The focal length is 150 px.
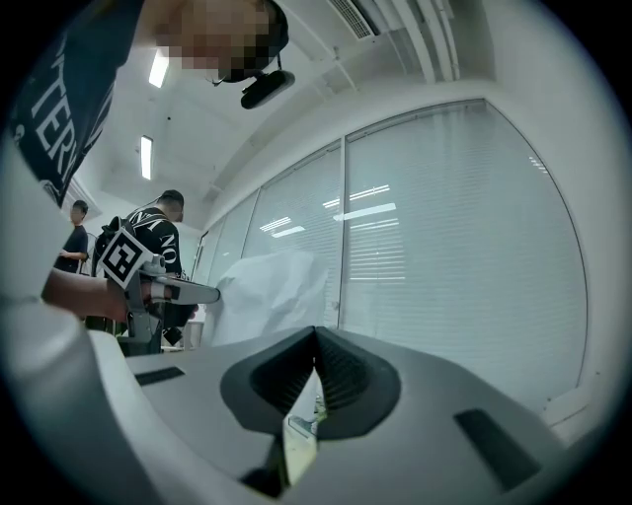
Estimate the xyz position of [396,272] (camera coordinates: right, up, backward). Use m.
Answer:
(0.322, -0.087, -0.559)

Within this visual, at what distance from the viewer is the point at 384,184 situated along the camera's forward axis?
2.338ft

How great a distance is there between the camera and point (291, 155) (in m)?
1.461

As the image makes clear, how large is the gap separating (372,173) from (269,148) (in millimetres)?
2122

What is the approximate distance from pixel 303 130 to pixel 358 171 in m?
1.286

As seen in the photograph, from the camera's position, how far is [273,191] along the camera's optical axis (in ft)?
4.736

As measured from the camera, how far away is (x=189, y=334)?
51.70 inches

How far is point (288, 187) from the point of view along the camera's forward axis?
1268 millimetres

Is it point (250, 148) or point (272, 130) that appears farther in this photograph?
point (250, 148)

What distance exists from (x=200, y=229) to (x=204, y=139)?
2.429m

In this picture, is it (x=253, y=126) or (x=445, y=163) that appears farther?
(x=253, y=126)

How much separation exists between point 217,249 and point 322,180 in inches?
74.87

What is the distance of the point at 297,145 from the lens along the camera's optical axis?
1.474 metres

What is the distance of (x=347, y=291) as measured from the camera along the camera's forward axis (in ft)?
2.166

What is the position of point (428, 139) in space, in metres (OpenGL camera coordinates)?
(0.636, 0.641, -0.613)

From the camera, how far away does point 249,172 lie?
7.435 ft

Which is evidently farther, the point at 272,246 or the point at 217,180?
the point at 217,180

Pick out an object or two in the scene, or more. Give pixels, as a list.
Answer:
- sheet (272, 292)
